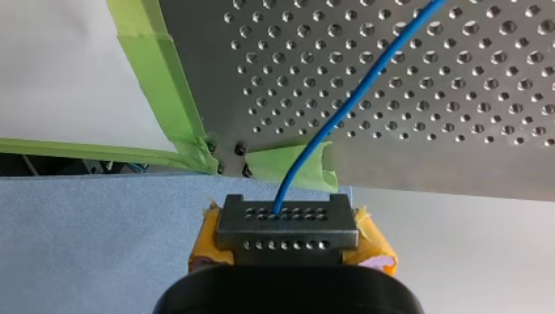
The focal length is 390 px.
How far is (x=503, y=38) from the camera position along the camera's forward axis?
9.34 inches

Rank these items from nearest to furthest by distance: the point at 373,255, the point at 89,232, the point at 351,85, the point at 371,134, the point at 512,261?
the point at 373,255 → the point at 351,85 → the point at 371,134 → the point at 89,232 → the point at 512,261

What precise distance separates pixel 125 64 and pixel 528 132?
311mm

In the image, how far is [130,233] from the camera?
463 mm

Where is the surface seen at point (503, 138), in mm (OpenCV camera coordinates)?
(165, -22, 292)

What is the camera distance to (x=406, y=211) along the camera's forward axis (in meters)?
0.675

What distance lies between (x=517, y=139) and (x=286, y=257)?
0.830 ft

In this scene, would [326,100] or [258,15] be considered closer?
[258,15]

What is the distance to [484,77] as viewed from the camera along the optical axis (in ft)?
0.850

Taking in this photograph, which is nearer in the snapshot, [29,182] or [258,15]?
[258,15]

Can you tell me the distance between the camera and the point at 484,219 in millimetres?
647

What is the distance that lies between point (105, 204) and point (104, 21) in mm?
216

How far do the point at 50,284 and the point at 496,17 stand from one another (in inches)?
22.95

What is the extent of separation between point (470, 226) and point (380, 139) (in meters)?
0.440

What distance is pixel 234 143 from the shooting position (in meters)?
0.361

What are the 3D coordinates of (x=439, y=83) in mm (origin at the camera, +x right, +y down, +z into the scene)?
(109, -58, 270)

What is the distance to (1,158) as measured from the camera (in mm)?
675

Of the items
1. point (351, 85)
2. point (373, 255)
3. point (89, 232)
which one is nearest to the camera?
point (373, 255)

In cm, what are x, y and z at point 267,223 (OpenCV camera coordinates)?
(-0.3, 1.6, 11.3)

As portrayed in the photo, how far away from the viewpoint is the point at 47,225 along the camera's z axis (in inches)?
18.17

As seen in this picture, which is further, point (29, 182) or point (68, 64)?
point (29, 182)

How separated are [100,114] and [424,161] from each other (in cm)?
29.9

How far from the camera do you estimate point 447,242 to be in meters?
0.701
